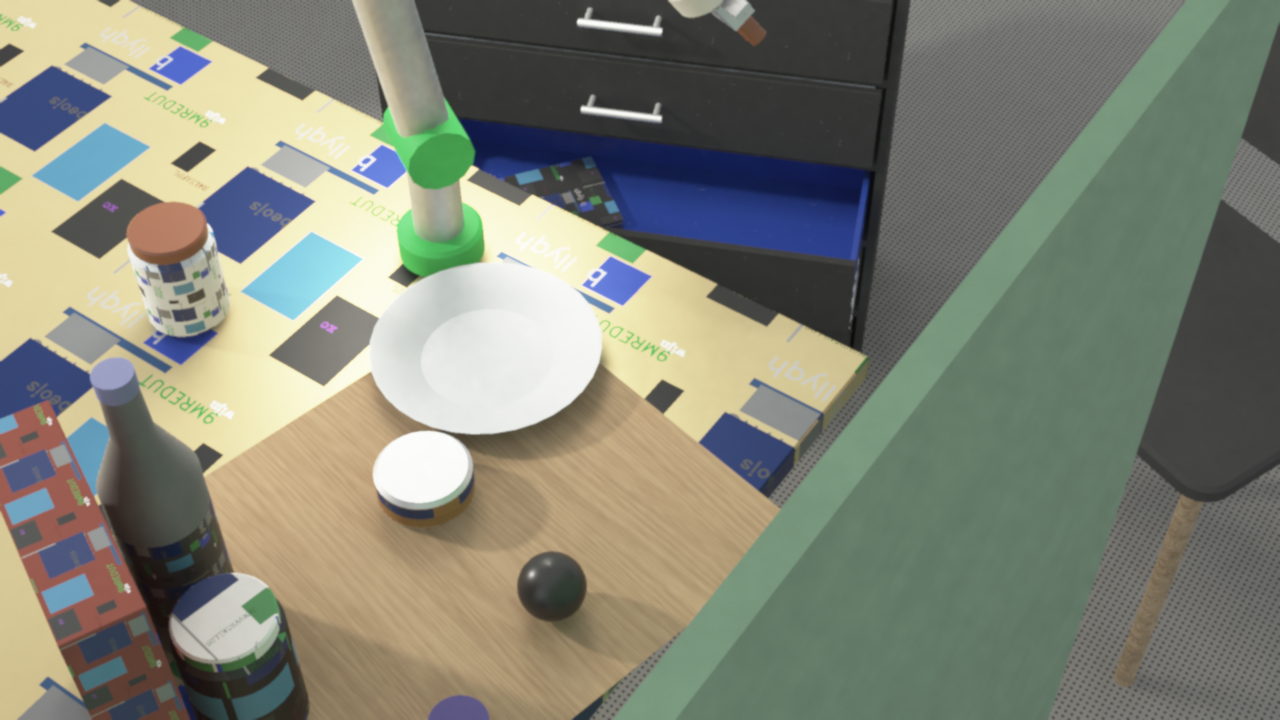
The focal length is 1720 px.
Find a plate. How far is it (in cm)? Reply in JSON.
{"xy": [485, 348], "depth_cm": 160.2}
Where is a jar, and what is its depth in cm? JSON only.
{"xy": [237, 651], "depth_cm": 122.5}
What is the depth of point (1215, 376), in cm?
221.7
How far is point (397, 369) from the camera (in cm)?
157.3
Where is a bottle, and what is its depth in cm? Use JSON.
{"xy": [154, 498], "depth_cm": 124.1}
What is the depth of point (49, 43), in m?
1.920
